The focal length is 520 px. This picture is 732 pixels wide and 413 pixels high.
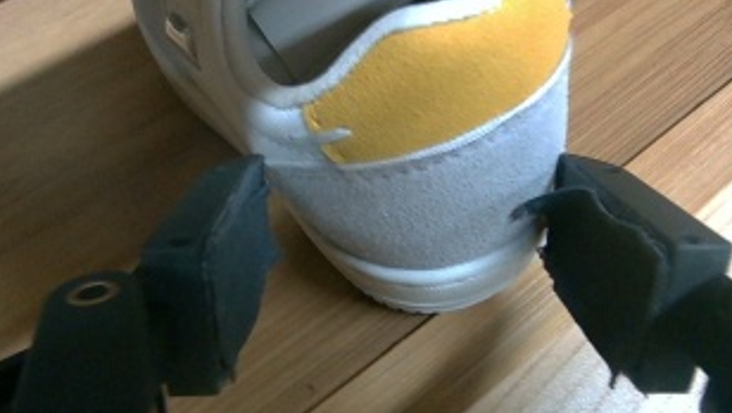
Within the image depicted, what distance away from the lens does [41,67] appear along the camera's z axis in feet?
0.59

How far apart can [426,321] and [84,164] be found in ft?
0.38

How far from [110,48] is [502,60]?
155 millimetres

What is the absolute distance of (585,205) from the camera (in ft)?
0.29

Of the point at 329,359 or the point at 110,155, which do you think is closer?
the point at 329,359

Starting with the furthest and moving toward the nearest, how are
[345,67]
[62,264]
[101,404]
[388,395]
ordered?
[62,264]
[388,395]
[345,67]
[101,404]

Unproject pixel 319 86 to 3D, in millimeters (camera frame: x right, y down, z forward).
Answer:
(-7, -18, 80)

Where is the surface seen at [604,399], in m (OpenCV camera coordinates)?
(0.054, 0.044, 0.116)

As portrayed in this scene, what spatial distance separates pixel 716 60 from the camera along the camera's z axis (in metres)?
0.15

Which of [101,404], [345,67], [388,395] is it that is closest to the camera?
[101,404]

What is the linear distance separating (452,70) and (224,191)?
0.04m

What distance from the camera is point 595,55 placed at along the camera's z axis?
155mm

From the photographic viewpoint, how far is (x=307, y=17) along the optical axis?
95mm

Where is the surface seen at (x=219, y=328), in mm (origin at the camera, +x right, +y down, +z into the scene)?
(-22, 18, 77)

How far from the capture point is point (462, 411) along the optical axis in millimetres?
119

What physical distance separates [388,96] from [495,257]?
0.126 ft

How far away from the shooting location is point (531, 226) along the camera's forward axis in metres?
0.10

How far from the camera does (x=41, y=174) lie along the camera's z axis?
0.16 m

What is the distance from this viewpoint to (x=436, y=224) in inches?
3.48

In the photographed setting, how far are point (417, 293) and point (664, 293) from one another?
4.3cm

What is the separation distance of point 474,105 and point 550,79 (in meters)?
0.01

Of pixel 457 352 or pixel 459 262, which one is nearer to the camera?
pixel 459 262
